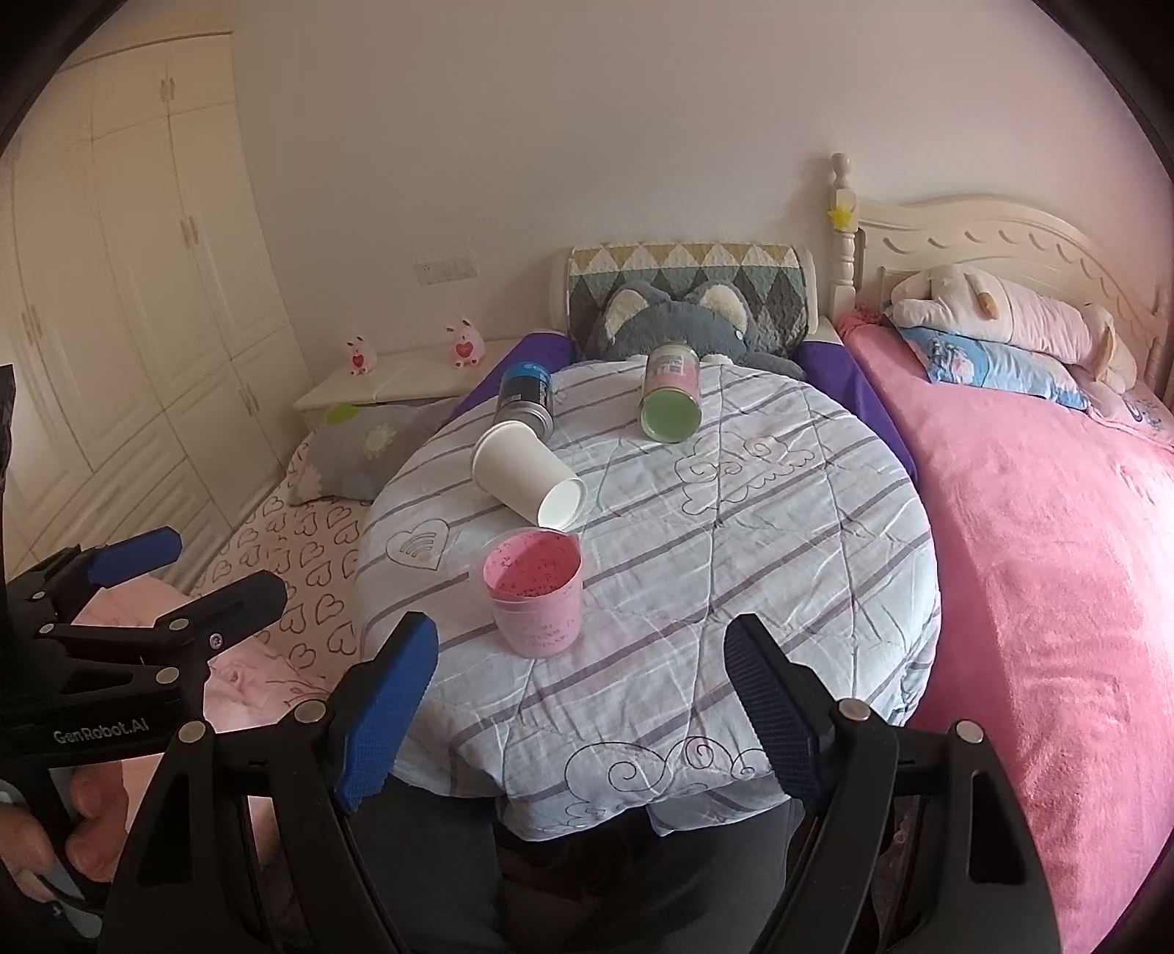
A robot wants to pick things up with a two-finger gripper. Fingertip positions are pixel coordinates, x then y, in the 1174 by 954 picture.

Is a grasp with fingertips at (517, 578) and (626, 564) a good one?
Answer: No

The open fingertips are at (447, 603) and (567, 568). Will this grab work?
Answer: No

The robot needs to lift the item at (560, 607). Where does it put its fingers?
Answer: [[475, 609], [599, 570]]

